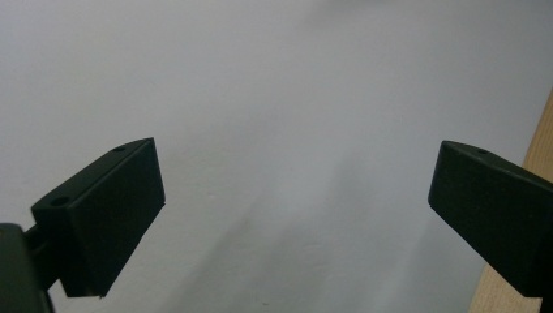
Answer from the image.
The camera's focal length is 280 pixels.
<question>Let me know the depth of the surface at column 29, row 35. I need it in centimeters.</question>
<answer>22.4 cm.</answer>
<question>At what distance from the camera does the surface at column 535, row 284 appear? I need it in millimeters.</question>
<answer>63 mm.</answer>
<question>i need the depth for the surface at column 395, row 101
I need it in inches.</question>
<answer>7.2 in.</answer>
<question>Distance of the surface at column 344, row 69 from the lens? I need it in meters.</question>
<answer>0.199 m.</answer>
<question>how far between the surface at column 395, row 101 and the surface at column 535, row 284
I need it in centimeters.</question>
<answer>13.7 cm.</answer>
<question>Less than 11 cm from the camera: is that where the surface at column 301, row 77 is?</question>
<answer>No.</answer>
